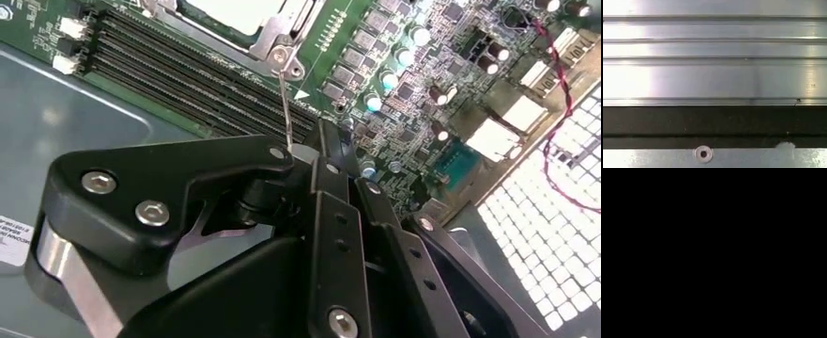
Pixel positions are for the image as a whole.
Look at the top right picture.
Pixel (695, 37) is how far from the camera?
=> 25.2 centimeters
At what distance from the camera does pixel (736, 65) appear?
=> 24.9 centimeters
Which is closer to the camera if you compare pixel (717, 125) and pixel (769, 74)?
=> pixel (717, 125)
how far pixel (769, 74) from pixel (736, 65)
=> 3.3 centimeters
What's the distance to pixel (626, 34) from the camera position?
=> 25.2 centimeters
In this picture, how far from the camera is pixel (816, 91)?
=> 24.6 centimeters
Depth reading at pixel (672, 61)?
=> 24.9 centimeters
